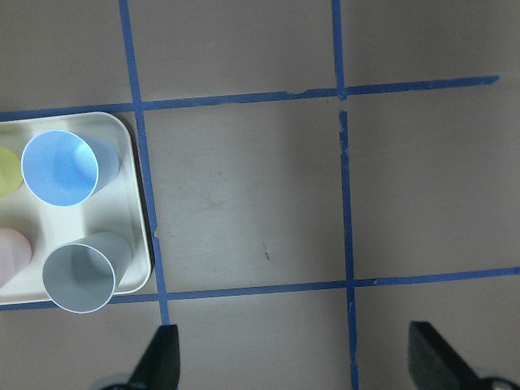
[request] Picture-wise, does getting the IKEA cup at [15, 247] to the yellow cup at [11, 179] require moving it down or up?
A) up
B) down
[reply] A) up
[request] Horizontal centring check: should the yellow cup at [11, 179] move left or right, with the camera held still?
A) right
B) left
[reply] A) right
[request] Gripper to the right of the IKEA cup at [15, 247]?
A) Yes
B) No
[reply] A) Yes
